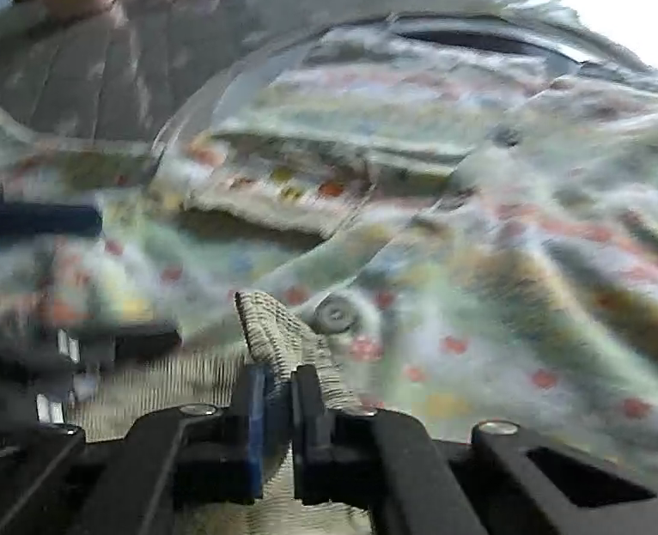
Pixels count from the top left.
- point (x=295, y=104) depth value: 385 mm
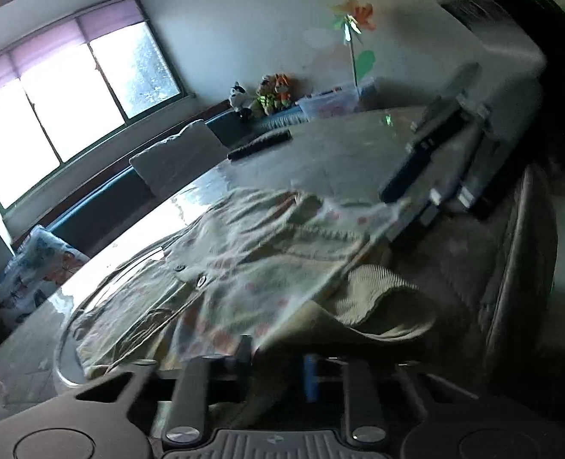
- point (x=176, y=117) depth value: 2790 mm
